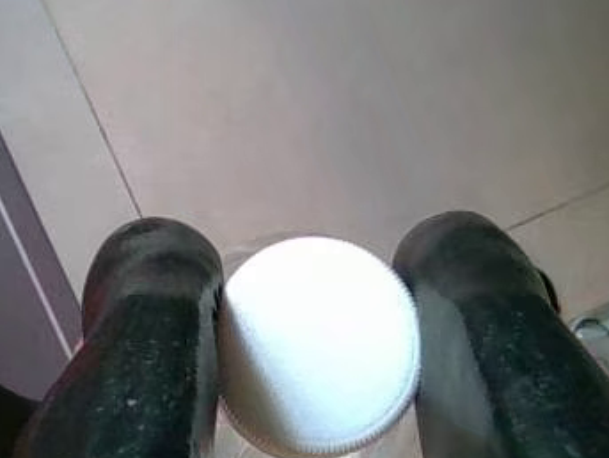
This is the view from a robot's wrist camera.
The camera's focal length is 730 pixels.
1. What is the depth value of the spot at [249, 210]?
64.8 centimetres, roughly.
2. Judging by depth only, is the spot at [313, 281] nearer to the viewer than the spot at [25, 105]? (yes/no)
yes
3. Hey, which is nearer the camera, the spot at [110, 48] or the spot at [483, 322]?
The spot at [483, 322], by the look of it.
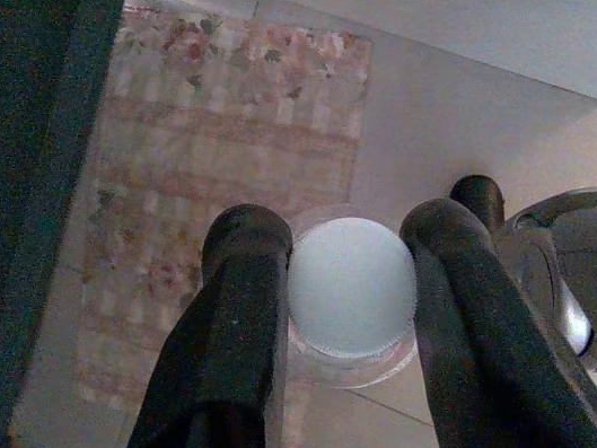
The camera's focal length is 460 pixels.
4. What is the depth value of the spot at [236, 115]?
66.6 centimetres, roughly.
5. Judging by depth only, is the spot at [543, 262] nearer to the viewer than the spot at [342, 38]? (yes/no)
yes
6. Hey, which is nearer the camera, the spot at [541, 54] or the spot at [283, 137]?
The spot at [541, 54], by the look of it.
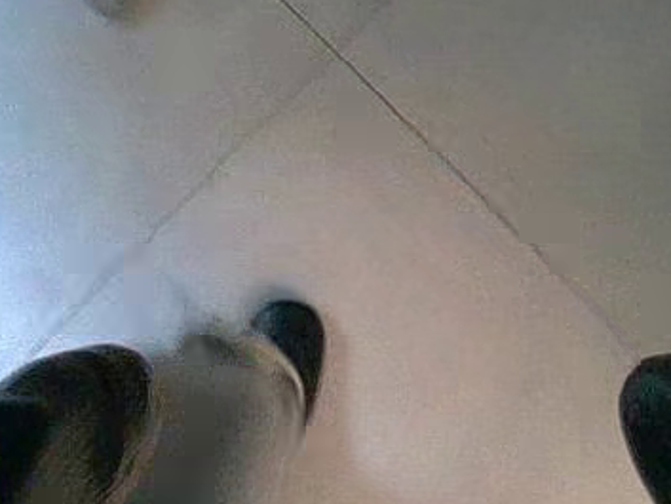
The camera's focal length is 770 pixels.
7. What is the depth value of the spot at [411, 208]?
62.6 centimetres, roughly.
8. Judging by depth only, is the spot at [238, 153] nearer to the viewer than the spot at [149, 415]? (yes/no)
no
